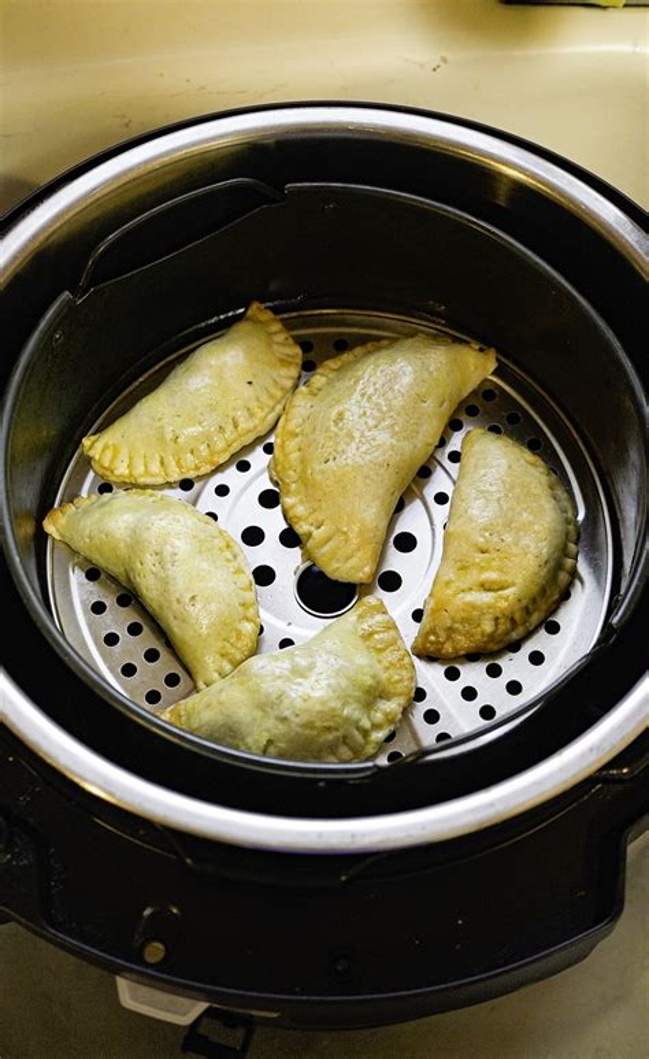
The estimate for the length of the basket handle is 0.081 meters.
A string stretched from the basket handle near (173, 229) to the empanada near (312, 695) would measure 0.186 meters.
From the lens, the basket handle is about 0.579 meters away.
